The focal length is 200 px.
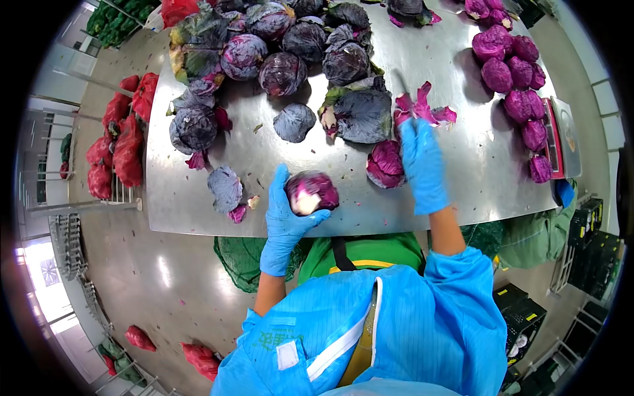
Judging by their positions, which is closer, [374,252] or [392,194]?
[374,252]

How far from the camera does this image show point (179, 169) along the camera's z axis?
51.2cm

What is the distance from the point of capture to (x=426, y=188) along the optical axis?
11.21 inches

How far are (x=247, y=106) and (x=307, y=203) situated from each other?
13.09 inches

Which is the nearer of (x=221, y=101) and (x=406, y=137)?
(x=406, y=137)

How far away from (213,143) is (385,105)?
0.46 m

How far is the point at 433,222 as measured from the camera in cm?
31.0

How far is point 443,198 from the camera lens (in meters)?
0.29

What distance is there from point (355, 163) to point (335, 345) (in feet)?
1.24

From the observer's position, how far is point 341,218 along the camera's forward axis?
47.5 centimetres

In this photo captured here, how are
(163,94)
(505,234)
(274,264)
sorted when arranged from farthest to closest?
1. (505,234)
2. (163,94)
3. (274,264)

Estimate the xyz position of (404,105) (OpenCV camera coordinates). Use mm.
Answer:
(200, -215, 433)

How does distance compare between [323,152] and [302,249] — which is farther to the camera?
[302,249]

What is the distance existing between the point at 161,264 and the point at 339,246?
77.10 inches

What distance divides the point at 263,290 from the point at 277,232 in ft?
0.39

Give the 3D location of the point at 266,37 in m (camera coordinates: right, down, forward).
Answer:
(-0.147, -0.411, 0.398)

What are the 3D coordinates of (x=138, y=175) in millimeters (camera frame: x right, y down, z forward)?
(-1781, -181, 1345)

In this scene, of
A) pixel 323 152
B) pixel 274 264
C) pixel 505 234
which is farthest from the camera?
pixel 505 234

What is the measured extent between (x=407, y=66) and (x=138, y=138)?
2154mm

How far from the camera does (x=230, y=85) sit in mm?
491

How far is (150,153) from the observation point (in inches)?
20.87

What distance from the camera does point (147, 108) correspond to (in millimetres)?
875

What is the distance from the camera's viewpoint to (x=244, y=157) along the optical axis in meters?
0.49
